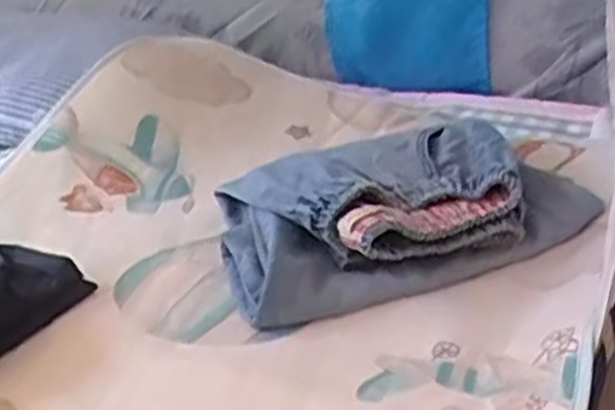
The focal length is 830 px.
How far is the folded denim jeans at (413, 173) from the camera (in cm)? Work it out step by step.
Edges: (234, 293), (598, 197)
Actual span ≈ 33.7 cm
Apparent span = √((598 − 234)² + (293 − 197)²) = 376 px
Distance from the camera = focal length × actual span ÷ apparent span = 830 × 33.7 ÷ 376 = 74.4 cm
